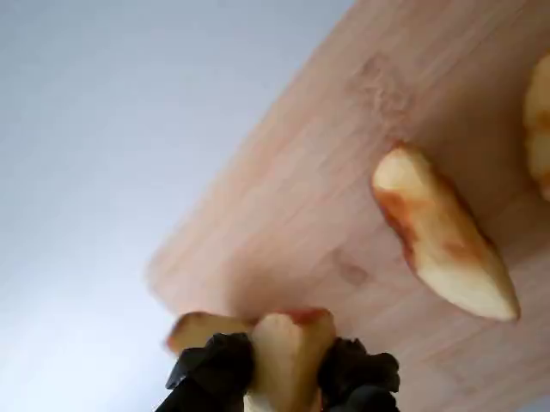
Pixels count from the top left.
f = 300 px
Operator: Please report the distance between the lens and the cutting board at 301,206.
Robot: 15.6cm
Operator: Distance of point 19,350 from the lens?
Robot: 28.3cm
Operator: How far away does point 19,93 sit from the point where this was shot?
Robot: 20.0cm
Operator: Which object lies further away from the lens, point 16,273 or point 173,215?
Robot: point 16,273
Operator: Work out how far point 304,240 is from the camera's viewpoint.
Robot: 15.9cm
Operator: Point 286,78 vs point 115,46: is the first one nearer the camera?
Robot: yes
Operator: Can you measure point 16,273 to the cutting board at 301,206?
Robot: 25.0cm
